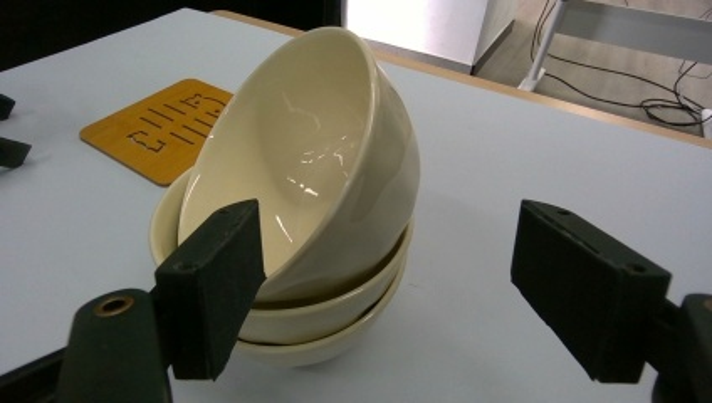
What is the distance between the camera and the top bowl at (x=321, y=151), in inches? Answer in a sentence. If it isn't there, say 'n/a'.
The camera sees the top bowl at (x=321, y=151) at a depth of 7.8 inches.

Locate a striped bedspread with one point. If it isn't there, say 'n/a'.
n/a

